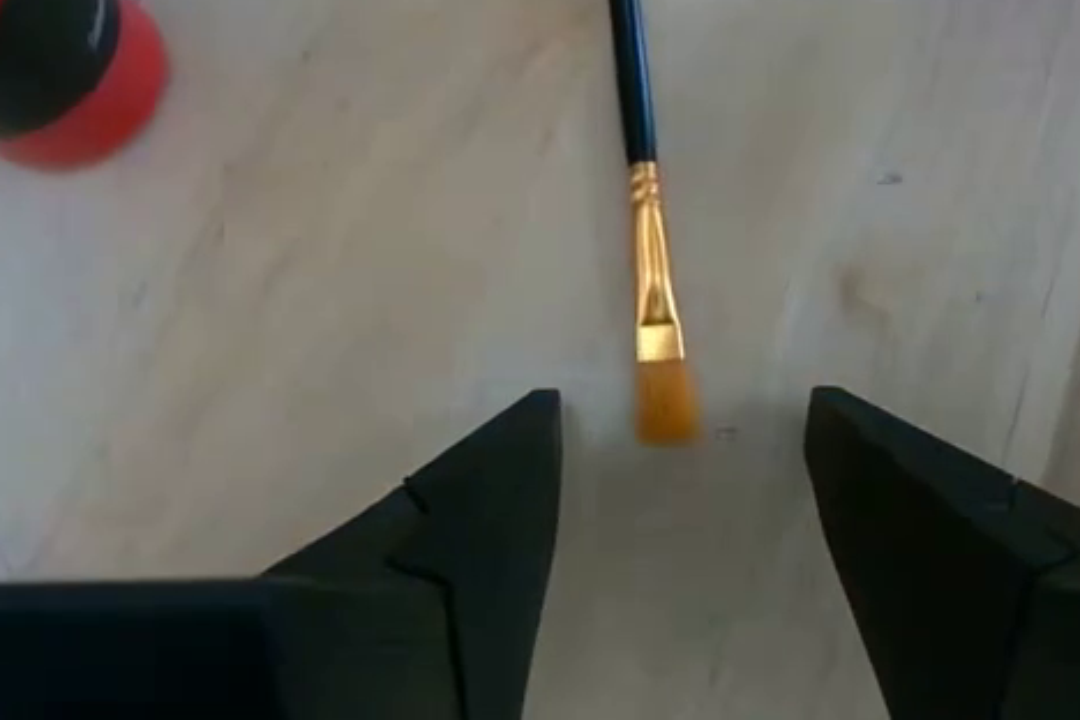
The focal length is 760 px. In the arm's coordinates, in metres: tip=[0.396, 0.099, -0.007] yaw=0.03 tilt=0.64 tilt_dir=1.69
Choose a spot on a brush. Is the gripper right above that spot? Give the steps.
Brush: at (668, 395)
Where the gripper would land: (703, 429)
Offset right in the picture ~ -0.005 m
Offset up in the picture ~ 0.005 m
Picture right, in the arm's axes = (cos(yaw), sin(yaw)) = (cos(0.03), sin(0.03)) = (1.000, 0.030)
Picture up, in the arm's axes = (-sin(yaw), cos(yaw)) = (-0.030, 1.000)
Move = offset right * picture right + offset up * picture up = -0.005 * (1.000, 0.030) + 0.005 * (-0.030, 1.000) = (-0.005, 0.005) m
Target = tip + move = (0.396, 0.099) + (-0.005, 0.005) = (0.391, 0.104) m
Distance to move = sqrt((-0.005)**2 + 0.005**2) = 0.007 m
Lined up (within 0.02 m)? 0.007 < 0.02, so yes
